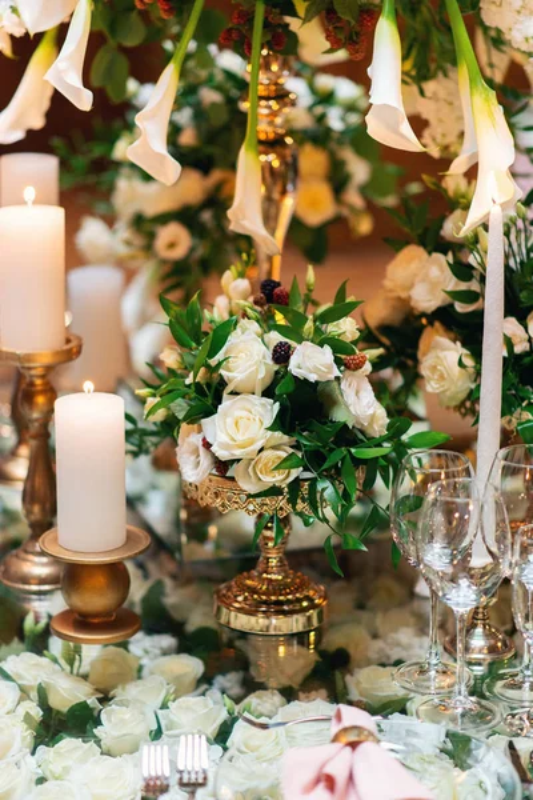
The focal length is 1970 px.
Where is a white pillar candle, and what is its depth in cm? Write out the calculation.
Pixel: (89, 472)
Edge pixels: (92, 552), (103, 355)
Apparent size = √((103 − 92)² + (552 − 355)²) = 197 px
Physical size ≈ 18.7 cm
Distance from the camera = focal length × physical size ÷ apparent size = 1970 × 18.7 ÷ 197 = 187.0 cm
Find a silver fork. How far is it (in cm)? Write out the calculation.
Pixel: (192, 763)
Edge pixels: (191, 796), (193, 734)
Apparent size = √((193 − 191)² + (796 − 734)²) = 62 px
Physical size ≈ 5.3 cm
Distance from the camera = focal length × physical size ÷ apparent size = 1970 × 5.3 ÷ 62 = 168.4 cm
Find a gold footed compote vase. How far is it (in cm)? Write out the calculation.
Pixel: (272, 572)
Edge pixels: (225, 478), (288, 632)
Apparent size = √((288 − 225)² + (632 − 478)²) = 166 px
Physical size ≈ 16.4 cm
Distance from the camera = focal length × physical size ÷ apparent size = 1970 × 16.4 ÷ 166 = 194.6 cm
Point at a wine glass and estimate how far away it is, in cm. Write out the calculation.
Pixel: (463, 580)
Edge pixels: (460, 730), (463, 479)
Apparent size = √((463 − 460)² + (730 − 479)²) = 251 px
Physical size ≈ 21.7 cm
Distance from the camera = focal length × physical size ÷ apparent size = 1970 × 21.7 ÷ 251 = 170.3 cm
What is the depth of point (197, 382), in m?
1.831
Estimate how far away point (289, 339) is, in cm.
180.8
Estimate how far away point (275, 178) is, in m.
2.187
